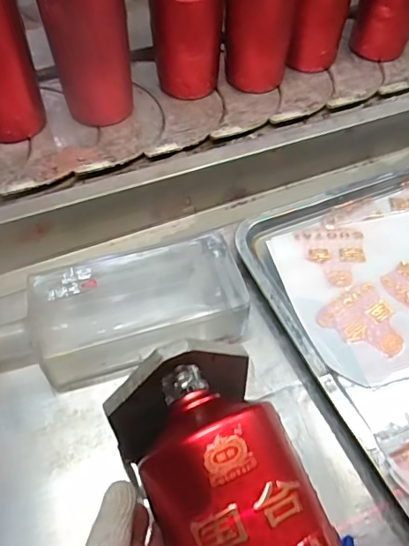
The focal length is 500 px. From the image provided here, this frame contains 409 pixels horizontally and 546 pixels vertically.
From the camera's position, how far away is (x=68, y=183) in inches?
20.93

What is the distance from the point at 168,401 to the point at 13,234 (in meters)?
0.28

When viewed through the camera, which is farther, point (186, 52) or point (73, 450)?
point (186, 52)

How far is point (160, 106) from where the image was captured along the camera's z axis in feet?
2.00

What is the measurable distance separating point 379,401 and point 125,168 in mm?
346

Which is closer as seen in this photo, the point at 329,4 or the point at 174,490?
the point at 174,490

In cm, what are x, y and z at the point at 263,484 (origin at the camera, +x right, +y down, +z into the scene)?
(2.8, 10.2, 23.6)

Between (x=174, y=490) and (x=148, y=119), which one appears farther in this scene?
(x=148, y=119)

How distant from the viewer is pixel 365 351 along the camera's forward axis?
16.83 inches

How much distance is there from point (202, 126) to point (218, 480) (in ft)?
1.43

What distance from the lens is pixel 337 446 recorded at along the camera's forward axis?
37.9 centimetres

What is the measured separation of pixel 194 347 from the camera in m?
0.29

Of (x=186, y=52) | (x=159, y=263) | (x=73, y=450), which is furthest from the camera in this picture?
(x=186, y=52)

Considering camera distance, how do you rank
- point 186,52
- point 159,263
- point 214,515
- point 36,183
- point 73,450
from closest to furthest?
1. point 214,515
2. point 73,450
3. point 159,263
4. point 36,183
5. point 186,52

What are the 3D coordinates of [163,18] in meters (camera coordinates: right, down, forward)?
(-0.044, -0.279, 0.550)

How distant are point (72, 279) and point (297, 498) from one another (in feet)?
0.87

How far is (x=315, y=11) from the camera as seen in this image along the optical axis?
59.5 cm

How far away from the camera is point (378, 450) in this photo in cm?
35.9

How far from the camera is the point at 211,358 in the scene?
30.6 centimetres

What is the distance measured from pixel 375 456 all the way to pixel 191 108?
17.24 inches

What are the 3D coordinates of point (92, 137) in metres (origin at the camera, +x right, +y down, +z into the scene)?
(-0.127, -0.155, 0.577)

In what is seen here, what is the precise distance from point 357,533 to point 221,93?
0.51m

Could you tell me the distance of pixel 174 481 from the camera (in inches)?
9.82
